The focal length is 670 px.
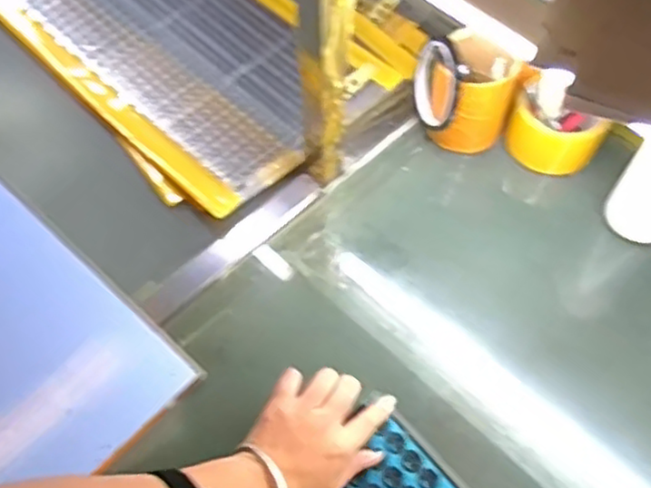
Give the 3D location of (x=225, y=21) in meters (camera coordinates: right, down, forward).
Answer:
(-0.122, -0.268, 0.829)

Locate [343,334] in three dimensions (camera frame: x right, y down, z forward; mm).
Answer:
(17, 88, 645)

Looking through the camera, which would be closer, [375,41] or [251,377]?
[251,377]

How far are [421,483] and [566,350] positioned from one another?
0.711ft

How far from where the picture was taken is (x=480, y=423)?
599 millimetres

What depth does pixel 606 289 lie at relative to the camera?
709mm

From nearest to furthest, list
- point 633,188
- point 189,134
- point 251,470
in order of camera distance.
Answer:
1. point 251,470
2. point 633,188
3. point 189,134

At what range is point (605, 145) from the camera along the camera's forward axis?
30.43 inches

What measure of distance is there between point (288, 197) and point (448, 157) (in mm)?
192

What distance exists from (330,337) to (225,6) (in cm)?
45.2

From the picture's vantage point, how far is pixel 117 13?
33.34 inches

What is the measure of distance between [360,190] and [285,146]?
3.88 inches

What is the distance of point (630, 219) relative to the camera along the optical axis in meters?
0.675

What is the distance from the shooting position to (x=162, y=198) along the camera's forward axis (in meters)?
0.710

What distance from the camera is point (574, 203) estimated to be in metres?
0.787

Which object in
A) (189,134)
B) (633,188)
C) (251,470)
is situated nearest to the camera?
(251,470)

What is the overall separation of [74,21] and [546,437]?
71.8 centimetres

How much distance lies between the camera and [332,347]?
2.108ft

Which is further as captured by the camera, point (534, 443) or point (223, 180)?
point (223, 180)

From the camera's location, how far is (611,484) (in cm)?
57.5

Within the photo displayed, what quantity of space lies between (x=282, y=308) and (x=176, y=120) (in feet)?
0.824

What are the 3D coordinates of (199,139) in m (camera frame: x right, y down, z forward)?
(-0.137, -0.112, 0.734)

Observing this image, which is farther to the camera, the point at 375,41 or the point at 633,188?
the point at 375,41
